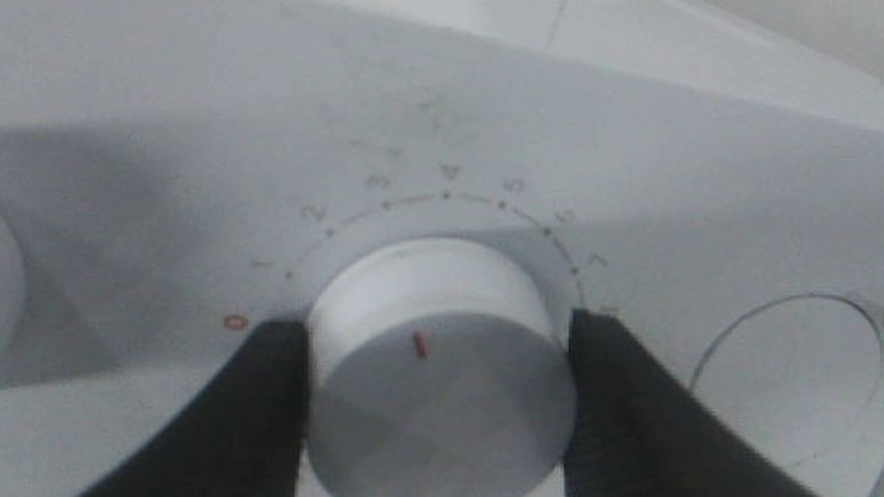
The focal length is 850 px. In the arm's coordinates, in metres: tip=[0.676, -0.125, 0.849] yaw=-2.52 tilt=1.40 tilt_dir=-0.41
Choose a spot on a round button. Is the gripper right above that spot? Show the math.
Round button: at (790, 383)
Going straight down, the gripper lands at: (431, 390)
Error right in the image ≈ 0.001 m
Error up in the image ≈ 0.009 m
Image right, in the arm's axes = (cos(yaw), sin(yaw)) = (cos(-2.52), sin(-2.52)) = (-0.813, -0.582)
Image up, in the arm's axes = (-sin(yaw), cos(yaw)) = (0.582, -0.813)
Move = error right × image right + error up × image up = 0.001 × (-0.813, -0.582) + 0.009 × (0.582, -0.813) = (0.004, -0.008) m
Goal = tip + move = (0.676, -0.125) + (0.004, -0.008) = (0.680, -0.133) m
Distance to move = √(0.004² + (-0.008)²) = 0.009 m
Lined up (within 0.02 m)? 0.009 < 0.02, so yes
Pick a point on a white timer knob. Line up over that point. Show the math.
White timer knob: at (434, 389)
Going straight down, the gripper lands at: (431, 390)
Error right in the image ≈ 0.012 m
Error up in the image ≈ -0.005 m
Image right, in the arm's axes = (cos(yaw), sin(yaw)) = (cos(-2.52), sin(-2.52)) = (-0.813, -0.582)
Image up, in the arm's axes = (-sin(yaw), cos(yaw)) = (0.582, -0.813)
Move = error right × image right + error up × image up = 0.012 × (-0.813, -0.582) + (-0.005) × (0.582, -0.813) = (-0.013, -0.003) m
Goal = tip + move = (0.676, -0.125) + (-0.013, -0.003) = (0.663, -0.128) m
Distance to move = √((-0.013)² + (-0.003)²) = 0.013 m
Already lined up (within 0.02 m)? 0.013 < 0.02, so yes
